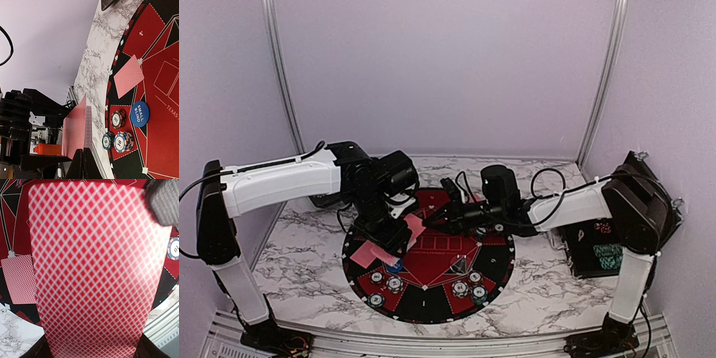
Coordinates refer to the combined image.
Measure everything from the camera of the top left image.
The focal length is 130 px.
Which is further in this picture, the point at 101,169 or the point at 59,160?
the point at 101,169

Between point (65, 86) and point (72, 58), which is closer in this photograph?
point (72, 58)

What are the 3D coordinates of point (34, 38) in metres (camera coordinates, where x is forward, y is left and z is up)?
(0.531, 0.253, 0.238)

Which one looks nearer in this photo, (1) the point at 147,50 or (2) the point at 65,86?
(1) the point at 147,50

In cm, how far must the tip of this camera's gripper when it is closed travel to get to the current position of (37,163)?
7.8

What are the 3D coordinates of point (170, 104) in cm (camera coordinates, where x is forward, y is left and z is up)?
(16.9, -12.3, -2.2)

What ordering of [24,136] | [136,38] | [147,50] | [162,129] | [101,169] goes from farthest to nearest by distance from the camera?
[101,169] → [136,38] → [147,50] → [162,129] → [24,136]

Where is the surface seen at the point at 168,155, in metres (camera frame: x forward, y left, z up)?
(0.152, -0.121, -0.099)

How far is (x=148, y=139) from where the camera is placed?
0.20m

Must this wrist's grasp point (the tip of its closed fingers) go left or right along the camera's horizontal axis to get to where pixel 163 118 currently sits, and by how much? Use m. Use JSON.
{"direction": "right", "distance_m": 0.121}

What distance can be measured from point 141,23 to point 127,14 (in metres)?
0.08

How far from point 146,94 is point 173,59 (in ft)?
0.26

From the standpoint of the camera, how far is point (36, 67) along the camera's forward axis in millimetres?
615

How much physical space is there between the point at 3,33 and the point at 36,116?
0.36m

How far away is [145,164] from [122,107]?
132mm

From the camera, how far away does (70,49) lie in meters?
0.61

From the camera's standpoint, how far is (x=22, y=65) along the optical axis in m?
0.59

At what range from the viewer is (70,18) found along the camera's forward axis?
52.3 centimetres

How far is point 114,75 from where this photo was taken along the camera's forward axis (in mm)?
323

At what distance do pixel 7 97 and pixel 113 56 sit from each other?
11.81 inches

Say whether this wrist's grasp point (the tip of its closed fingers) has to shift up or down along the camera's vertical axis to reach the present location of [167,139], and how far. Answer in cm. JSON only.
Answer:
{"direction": "down", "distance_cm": 2.5}

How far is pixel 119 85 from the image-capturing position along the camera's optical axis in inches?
11.75

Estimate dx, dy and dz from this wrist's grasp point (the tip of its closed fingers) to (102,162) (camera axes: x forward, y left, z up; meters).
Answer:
(0.222, -0.043, -0.148)

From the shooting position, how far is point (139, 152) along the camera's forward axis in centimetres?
20.9

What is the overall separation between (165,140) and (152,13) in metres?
0.23

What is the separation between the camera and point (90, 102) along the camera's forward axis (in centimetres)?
44.4

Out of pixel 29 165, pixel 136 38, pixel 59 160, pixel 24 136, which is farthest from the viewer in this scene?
pixel 136 38
